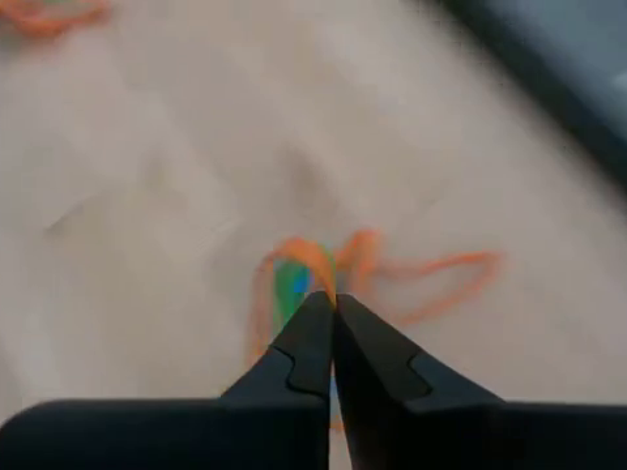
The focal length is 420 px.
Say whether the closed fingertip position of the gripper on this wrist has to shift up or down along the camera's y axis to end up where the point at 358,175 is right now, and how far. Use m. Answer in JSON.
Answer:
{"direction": "up", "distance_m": 0.050}

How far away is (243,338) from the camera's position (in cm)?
20.5

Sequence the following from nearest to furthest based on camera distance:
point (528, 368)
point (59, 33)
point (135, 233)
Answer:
point (528, 368) → point (135, 233) → point (59, 33)

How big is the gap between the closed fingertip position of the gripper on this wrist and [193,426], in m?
0.08

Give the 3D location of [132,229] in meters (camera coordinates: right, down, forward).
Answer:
(-0.096, -0.003, 0.220)

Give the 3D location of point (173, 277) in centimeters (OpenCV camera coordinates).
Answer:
(-7.2, 2.2, 21.4)

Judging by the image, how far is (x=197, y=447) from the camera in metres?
0.04

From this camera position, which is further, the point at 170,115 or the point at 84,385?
the point at 170,115

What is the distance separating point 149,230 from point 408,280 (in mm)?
135

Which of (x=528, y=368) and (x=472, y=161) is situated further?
(x=472, y=161)

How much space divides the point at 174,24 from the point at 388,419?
25.7 centimetres

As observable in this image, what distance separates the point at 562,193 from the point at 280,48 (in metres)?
0.17

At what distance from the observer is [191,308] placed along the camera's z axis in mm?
210

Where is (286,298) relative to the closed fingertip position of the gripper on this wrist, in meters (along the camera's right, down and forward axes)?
(-0.019, 0.012, 0.099)

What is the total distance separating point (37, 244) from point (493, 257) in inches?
9.29

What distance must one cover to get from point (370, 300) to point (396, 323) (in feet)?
0.05

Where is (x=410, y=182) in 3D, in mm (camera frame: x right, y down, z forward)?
(50, -27, 221)

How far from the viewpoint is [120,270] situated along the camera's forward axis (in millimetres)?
215

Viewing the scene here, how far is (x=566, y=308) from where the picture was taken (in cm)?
20.3

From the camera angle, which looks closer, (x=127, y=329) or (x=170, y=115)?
(x=127, y=329)

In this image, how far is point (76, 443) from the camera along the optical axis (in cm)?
3.4

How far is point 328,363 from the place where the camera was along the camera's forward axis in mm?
69

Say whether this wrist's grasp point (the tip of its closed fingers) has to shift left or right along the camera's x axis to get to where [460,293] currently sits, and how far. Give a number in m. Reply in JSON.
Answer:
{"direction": "right", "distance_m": 0.065}

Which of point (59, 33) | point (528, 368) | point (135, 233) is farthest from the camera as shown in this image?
point (59, 33)

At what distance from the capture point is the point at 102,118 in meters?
0.24

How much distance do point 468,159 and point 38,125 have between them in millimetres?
240

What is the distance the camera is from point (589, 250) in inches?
8.25
